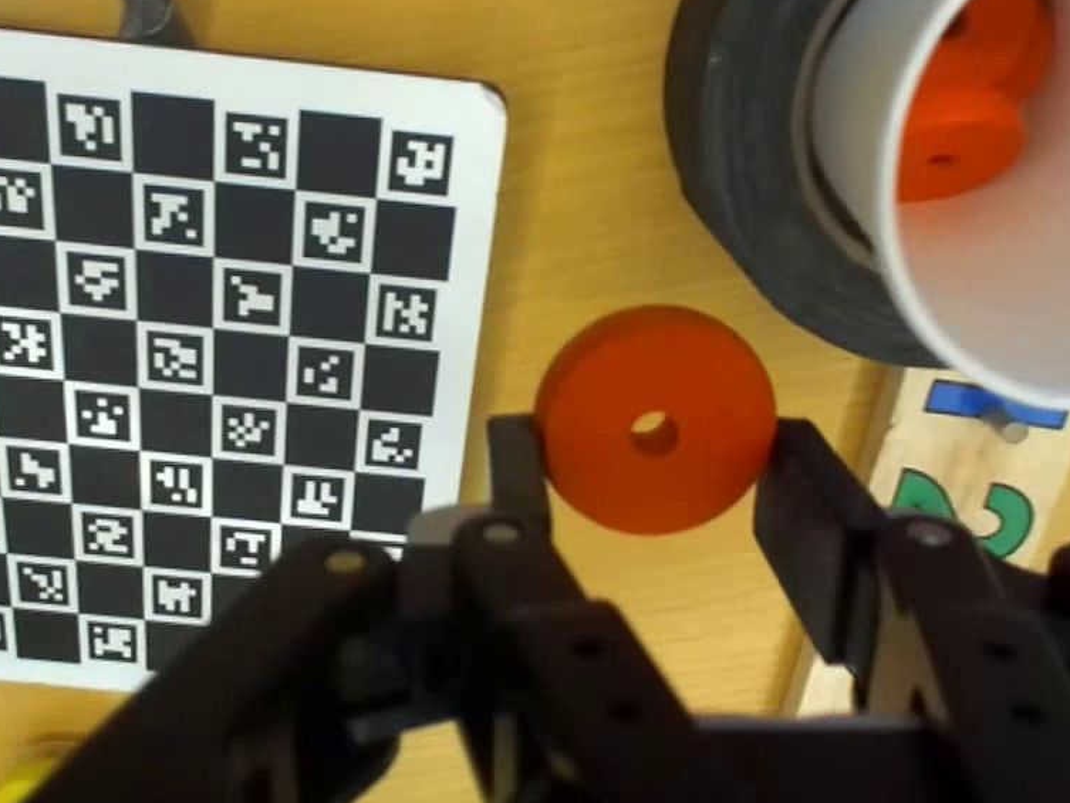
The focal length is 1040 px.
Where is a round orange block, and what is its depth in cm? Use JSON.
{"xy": [652, 395], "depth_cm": 15.7}
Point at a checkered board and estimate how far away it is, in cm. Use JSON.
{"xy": [14, 296], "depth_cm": 27.0}
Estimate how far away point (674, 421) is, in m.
0.158
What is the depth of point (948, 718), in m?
0.088
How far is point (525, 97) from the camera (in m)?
0.266
